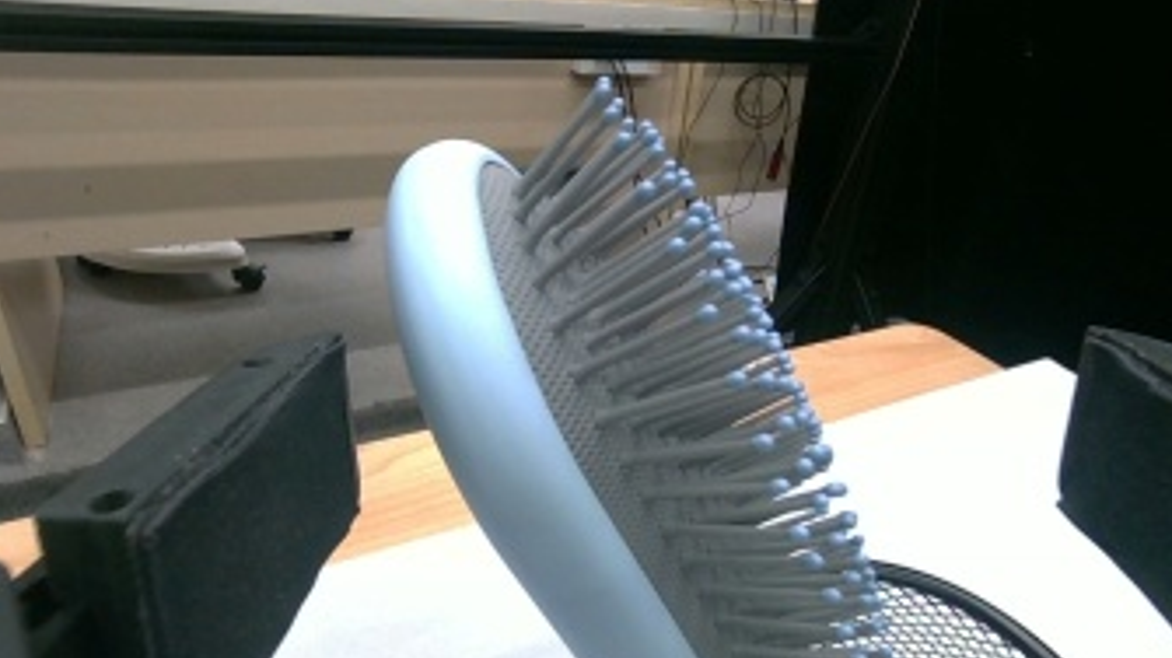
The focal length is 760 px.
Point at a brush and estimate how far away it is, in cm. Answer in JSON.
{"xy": [624, 421], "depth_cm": 7.1}
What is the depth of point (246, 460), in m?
0.070
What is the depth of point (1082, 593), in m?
0.325
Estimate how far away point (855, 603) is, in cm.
8.1
